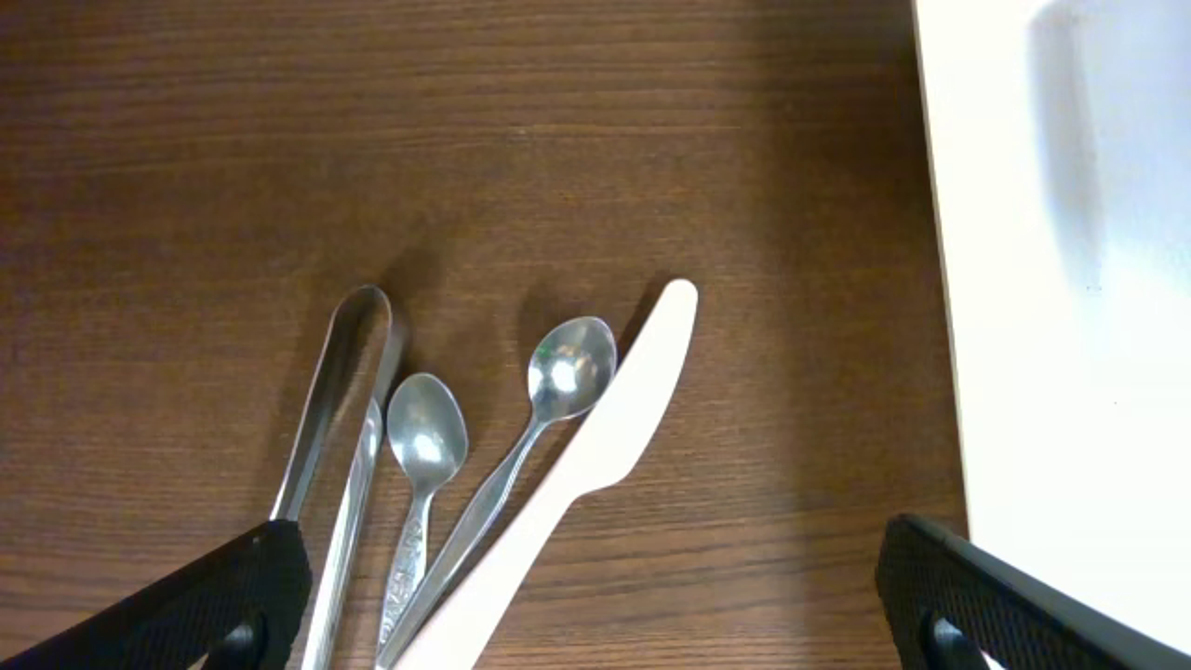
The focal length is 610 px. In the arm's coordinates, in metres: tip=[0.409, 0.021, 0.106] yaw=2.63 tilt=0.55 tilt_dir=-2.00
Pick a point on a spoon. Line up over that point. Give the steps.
Spoon: at (423, 421)
Where the gripper would land: (608, 466)
Gap right in the image ≈ -0.060 m
Gap up in the image ≈ 0.015 m
Image right, in the arm's axes = (cos(yaw), sin(yaw)) = (cos(2.63), sin(2.63)) = (-0.872, 0.490)
Image up, in the arm's axes = (-sin(yaw), cos(yaw)) = (-0.490, -0.872)
Move = gap right × image right + gap up × image up = -0.060 × (-0.872, 0.490) + 0.015 × (-0.490, -0.872) = (0.045, -0.042) m
New position = tip + move = (0.409, 0.021) + (0.045, -0.042) = (0.454, -0.021) m
Distance to move = √(0.045² + (-0.042)²) = 0.062 m
Lined up before the move (within 0.02 m)? 0.062 ≥ 0.02, so no
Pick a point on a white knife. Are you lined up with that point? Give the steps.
White knife: at (602, 455)
Where the gripper would land: (608, 466)
Gap right in the image ≈ -0.002 m
Gap up in the image ≈ 0.004 m
Image right, in the arm's axes = (cos(yaw), sin(yaw)) = (cos(2.63), sin(2.63)) = (-0.872, 0.490)
Image up, in the arm's axes = (-sin(yaw), cos(yaw)) = (-0.490, -0.872)
Move = gap right × image right + gap up × image up = -0.002 × (-0.872, 0.490) + 0.004 × (-0.490, -0.872) = (0.000, -0.004) m
New position = tip + move = (0.409, 0.021) + (0.000, -0.004) = (0.409, 0.017) m
Distance to move = √(0.000² + (-0.004)²) = 0.004 m
Lined up (within 0.02 m)? 0.004 < 0.02, so yes
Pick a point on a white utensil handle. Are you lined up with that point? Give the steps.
White utensil handle: at (449, 643)
Where the gripper would land: (608, 466)
Gap right in the image ≈ -0.054 m
Gap up in the image ≈ -0.060 m
Image right, in the arm's axes = (cos(yaw), sin(yaw)) = (cos(2.63), sin(2.63)) = (-0.872, 0.490)
Image up, in the arm's axes = (-sin(yaw), cos(yaw)) = (-0.490, -0.872)
Move = gap right × image right + gap up × image up = -0.054 × (-0.872, 0.490) + (-0.060) × (-0.490, -0.872) = (0.076, 0.026) m
New position = tip + move = (0.409, 0.021) + (0.076, 0.026) = (0.485, 0.047) m
Distance to move = √(0.076² + 0.026²) = 0.080 m
Lined up (within 0.02 m)? 0.080 ≥ 0.02, so no
